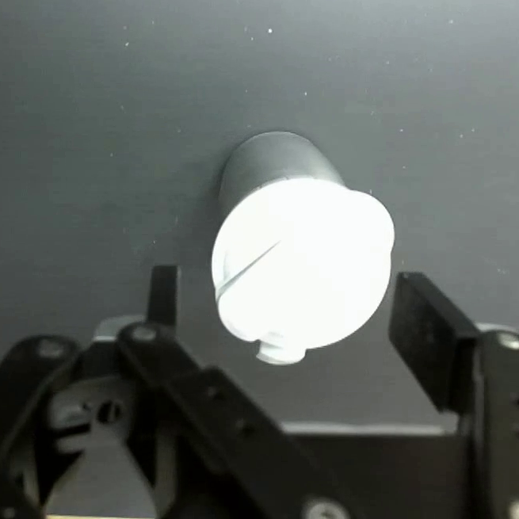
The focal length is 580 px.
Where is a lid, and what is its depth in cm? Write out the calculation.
Pixel: (307, 257)
Opposite edges: (212, 270), (390, 270)
Apparent size = 390 - 212 = 178 px
Actual size: about 9.0 cm
Distance = focal length * actual size / apparent size = 580 * 9.0 / 178 = 29.3 cm
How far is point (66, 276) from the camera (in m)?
0.563
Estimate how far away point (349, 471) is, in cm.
8.7
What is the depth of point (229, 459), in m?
0.080
